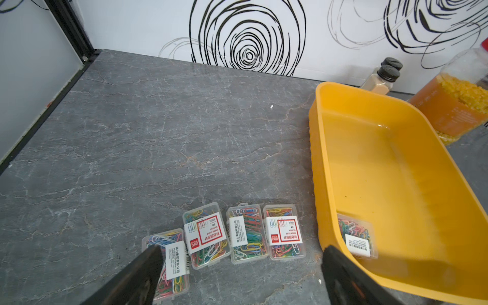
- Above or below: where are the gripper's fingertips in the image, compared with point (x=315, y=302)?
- above
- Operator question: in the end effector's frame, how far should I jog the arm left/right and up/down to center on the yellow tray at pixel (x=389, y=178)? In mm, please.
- right by 301 mm / down by 112 mm
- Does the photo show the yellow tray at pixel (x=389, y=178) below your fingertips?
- no
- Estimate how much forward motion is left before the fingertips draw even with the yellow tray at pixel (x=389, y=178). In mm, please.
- 228 mm
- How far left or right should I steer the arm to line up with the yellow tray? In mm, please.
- right by 301 mm
